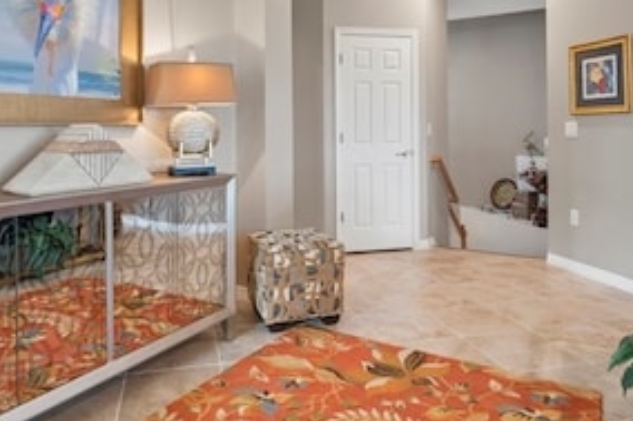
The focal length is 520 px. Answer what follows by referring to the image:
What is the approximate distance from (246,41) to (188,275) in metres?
1.50

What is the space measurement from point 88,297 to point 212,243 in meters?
0.75

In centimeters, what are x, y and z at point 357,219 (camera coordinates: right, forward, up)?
(35, 474, -2)

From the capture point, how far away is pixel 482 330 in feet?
9.82

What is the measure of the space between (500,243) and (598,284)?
318 centimetres

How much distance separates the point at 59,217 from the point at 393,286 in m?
2.48

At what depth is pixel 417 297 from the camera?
3.57 m

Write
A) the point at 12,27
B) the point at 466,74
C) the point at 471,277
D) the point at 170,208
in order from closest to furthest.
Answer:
the point at 12,27 → the point at 170,208 → the point at 471,277 → the point at 466,74

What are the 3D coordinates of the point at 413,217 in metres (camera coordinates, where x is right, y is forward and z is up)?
(0.87, 4.88, 0.00)

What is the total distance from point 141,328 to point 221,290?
1.77 feet

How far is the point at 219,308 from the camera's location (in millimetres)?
2738

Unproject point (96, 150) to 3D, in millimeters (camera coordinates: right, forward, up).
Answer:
(-884, 2050, 257)

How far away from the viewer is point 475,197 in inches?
327

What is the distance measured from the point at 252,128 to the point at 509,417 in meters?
2.04

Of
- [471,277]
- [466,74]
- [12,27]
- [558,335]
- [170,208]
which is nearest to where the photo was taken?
[12,27]

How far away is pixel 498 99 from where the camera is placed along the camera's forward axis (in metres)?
7.72

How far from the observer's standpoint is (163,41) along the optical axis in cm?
270

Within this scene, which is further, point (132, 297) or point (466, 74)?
point (466, 74)

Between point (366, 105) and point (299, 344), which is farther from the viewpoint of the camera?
point (366, 105)

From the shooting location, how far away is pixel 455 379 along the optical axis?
2.41 meters

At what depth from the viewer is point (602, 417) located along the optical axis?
2.15 metres

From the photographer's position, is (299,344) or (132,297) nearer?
(132,297)

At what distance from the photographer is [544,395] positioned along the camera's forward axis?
229 centimetres
